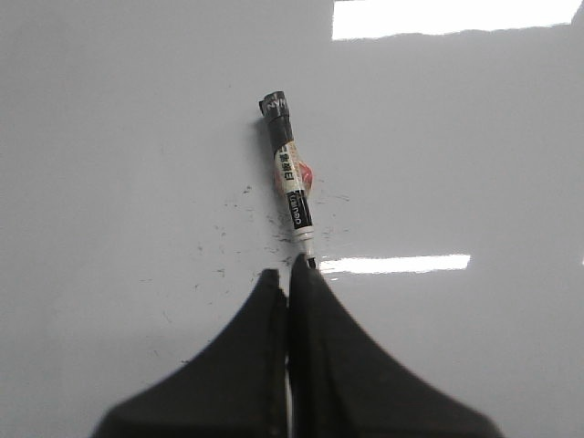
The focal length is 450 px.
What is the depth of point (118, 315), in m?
0.334
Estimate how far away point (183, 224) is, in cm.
34.8
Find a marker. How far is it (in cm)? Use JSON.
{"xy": [275, 105], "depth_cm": 33.8}
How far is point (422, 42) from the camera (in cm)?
37.8
